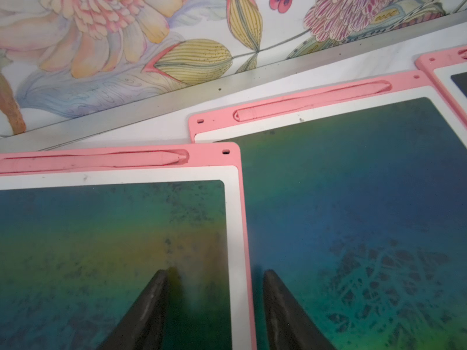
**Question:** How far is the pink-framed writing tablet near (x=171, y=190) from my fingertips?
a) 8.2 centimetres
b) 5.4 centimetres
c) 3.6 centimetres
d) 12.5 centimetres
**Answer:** b

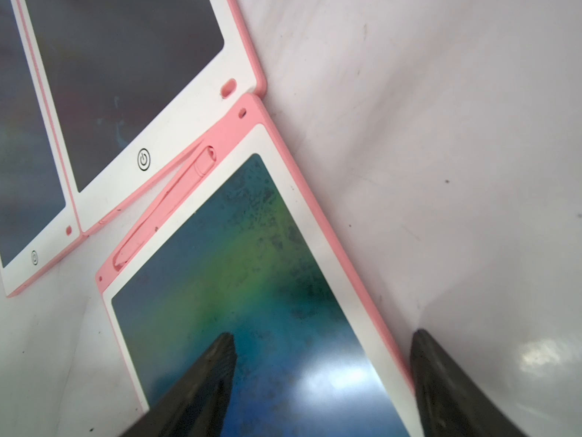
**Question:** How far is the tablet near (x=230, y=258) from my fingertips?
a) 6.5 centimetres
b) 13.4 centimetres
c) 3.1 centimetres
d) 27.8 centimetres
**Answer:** a

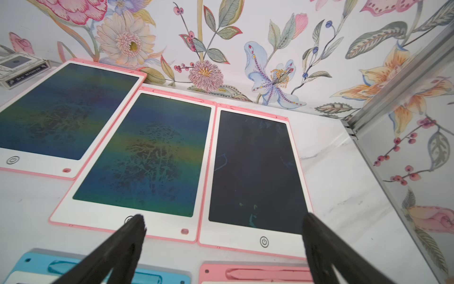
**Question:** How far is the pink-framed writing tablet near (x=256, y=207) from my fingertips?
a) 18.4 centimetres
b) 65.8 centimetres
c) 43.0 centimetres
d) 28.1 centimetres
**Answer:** a

